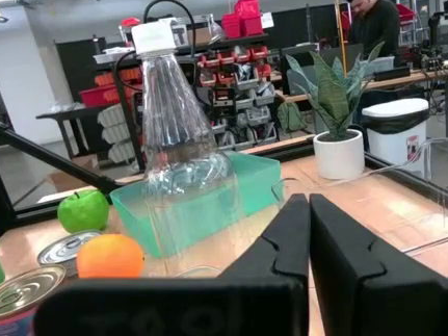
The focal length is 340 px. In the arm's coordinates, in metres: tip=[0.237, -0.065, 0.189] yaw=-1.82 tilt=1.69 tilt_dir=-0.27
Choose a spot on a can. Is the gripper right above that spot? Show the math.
Can: at (6, 306)
Where the gripper would land: below the image
Gap right in the image ≈ -0.325 m
Gap up in the image ≈ 0.206 m
Image right, in the arm's axes = (cos(yaw), sin(yaw)) = (cos(-1.82), sin(-1.82)) = (-0.247, -0.969)
Image up, in the arm's axes = (-sin(yaw), cos(yaw)) = (0.969, -0.247)
Move = gap right · image right + gap up · image up = -0.325 · (-0.247, -0.969) + 0.206 · (0.969, -0.247) = (0.280, 0.264) m
Target = tip + move = (0.237, -0.065) + (0.280, 0.264) = (0.517, 0.199) m
Distance to move = √(0.280² + 0.264²) = 0.385 m
Lined up (within 0.02 m)? 0.385 ≥ 0.02, so no
